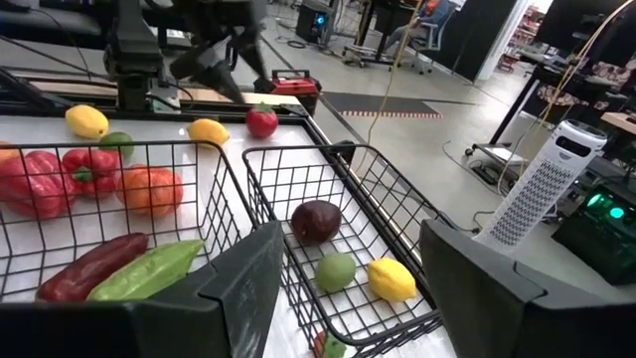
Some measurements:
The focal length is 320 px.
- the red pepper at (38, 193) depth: 38.1 centimeters
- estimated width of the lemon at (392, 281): 5.5 centimeters
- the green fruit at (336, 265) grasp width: 5.2 centimeters
